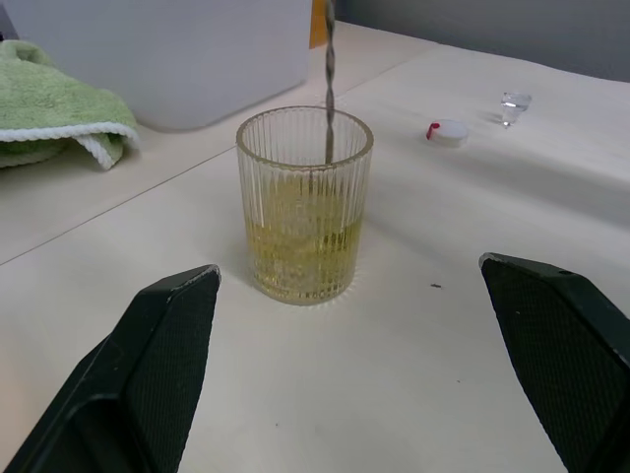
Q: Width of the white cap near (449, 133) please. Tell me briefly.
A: Somewhere near 3.8 centimetres.
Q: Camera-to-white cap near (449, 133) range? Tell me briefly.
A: The camera is 38.2 centimetres from the white cap near (449, 133).
